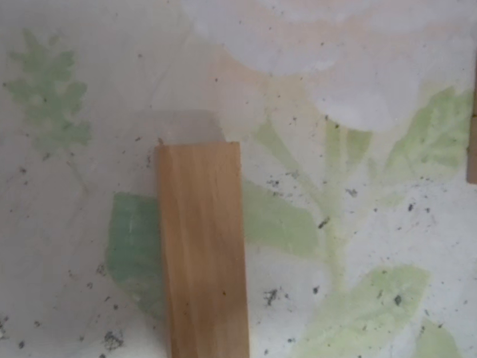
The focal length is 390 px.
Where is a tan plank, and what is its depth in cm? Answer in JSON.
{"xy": [197, 168], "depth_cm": 11.4}
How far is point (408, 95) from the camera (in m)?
0.14
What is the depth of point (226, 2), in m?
0.13
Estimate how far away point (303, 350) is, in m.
0.14
